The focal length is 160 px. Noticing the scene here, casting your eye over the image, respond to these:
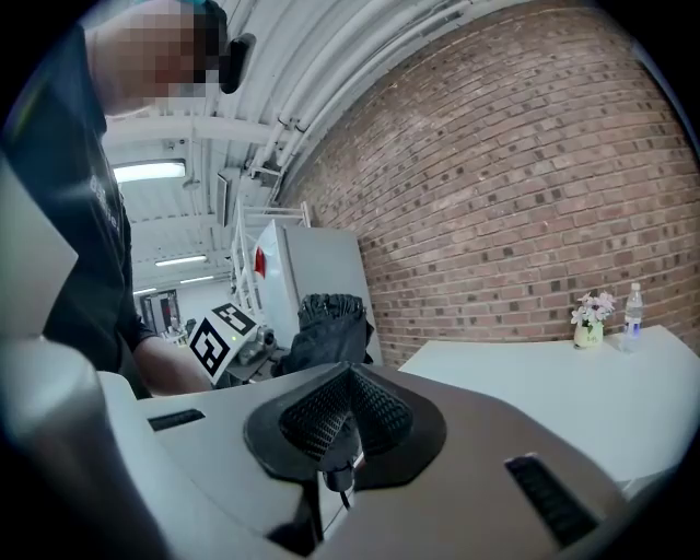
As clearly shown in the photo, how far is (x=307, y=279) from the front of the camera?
0.820 meters

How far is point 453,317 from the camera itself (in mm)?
758

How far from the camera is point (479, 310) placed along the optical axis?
0.661 meters

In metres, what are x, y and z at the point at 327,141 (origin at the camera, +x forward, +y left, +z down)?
(1.224, 0.218, -1.214)

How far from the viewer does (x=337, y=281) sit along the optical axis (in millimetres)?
954

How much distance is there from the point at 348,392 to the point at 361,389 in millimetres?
15

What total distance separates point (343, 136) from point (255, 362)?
1.526 metres

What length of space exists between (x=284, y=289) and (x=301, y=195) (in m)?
1.332

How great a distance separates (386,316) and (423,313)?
0.264 m

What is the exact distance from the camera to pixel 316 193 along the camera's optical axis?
1437 millimetres

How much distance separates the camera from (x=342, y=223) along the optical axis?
48.80 inches

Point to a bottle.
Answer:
(632, 312)

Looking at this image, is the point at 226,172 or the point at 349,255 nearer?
the point at 349,255

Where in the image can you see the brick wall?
(524, 197)

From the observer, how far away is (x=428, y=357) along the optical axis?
2.625 feet

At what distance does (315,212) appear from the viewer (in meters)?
1.487

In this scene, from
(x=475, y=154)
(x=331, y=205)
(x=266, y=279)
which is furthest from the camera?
(x=331, y=205)

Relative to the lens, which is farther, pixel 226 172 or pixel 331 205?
pixel 226 172

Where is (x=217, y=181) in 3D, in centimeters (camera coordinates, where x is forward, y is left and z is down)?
(171.8, 186.5, -133.9)
